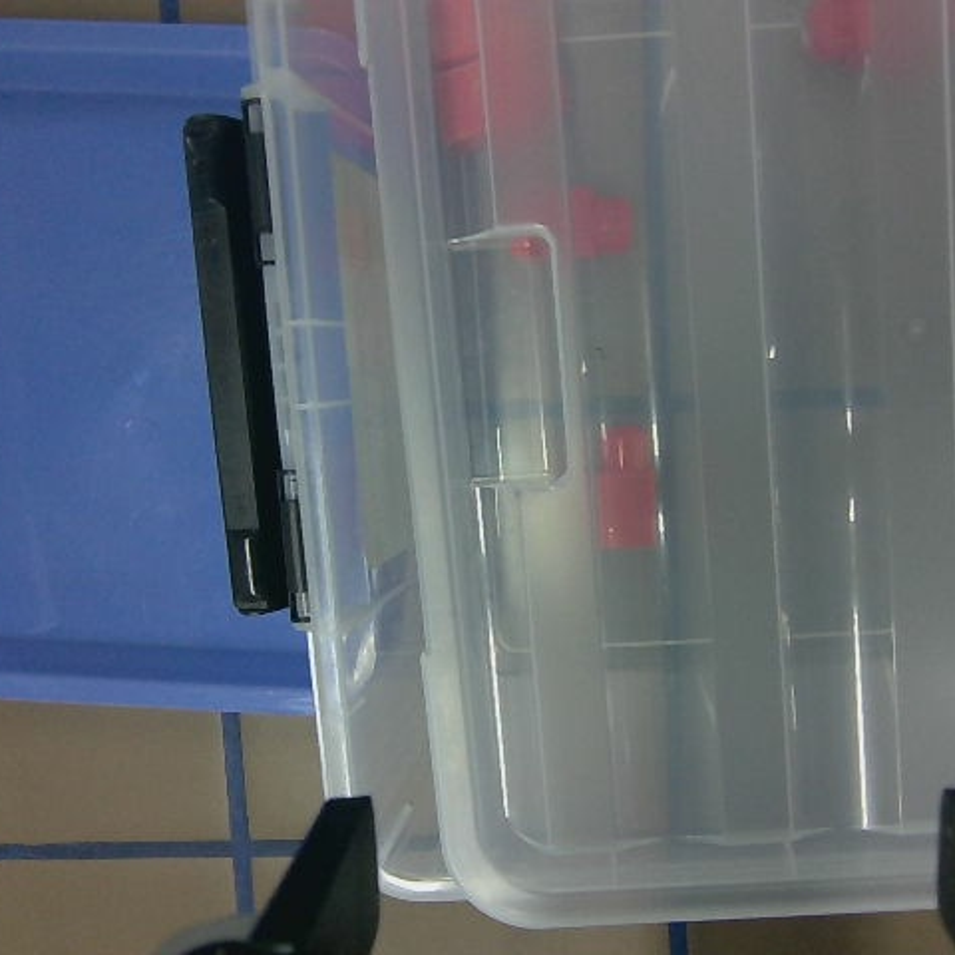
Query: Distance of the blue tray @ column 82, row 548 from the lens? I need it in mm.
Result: The distance from the camera to the blue tray @ column 82, row 548 is 485mm.
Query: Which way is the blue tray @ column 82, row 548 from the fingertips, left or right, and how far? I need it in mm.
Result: The horizontal offset in the image from the tool tip to the blue tray @ column 82, row 548 is 277mm to the left.
